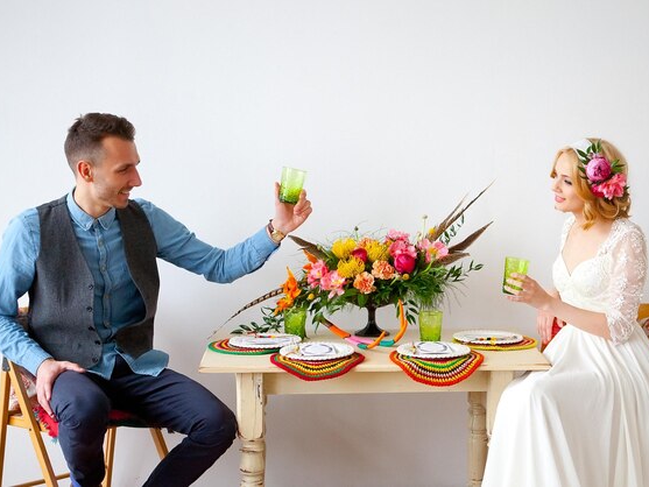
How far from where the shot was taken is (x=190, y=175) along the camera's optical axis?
3042 millimetres

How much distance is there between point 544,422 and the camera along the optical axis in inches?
88.6

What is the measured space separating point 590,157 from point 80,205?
159 cm

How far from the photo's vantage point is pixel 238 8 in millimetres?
3005

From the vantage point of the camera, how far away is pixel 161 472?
2415 millimetres

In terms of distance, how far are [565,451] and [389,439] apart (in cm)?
106

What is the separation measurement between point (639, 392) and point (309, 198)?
1.34m

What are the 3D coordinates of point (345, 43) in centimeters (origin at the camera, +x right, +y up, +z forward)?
(8, 75, 305)

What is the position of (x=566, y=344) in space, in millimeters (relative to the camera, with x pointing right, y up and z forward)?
(757, -315, 2536)

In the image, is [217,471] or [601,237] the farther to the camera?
[217,471]

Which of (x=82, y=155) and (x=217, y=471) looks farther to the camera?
(x=217, y=471)

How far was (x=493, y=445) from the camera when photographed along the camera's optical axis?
7.71 feet

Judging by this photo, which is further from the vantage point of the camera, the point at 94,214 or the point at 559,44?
the point at 559,44

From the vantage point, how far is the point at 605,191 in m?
2.51

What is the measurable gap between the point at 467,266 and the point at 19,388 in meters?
1.67

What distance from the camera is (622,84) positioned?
10.3 ft

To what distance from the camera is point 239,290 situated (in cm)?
311

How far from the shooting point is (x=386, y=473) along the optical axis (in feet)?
10.5

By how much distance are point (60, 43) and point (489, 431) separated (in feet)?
6.63

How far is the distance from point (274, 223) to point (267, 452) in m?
1.01

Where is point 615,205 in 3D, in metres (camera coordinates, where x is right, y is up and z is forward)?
(0.93, 0.12, 2.58)
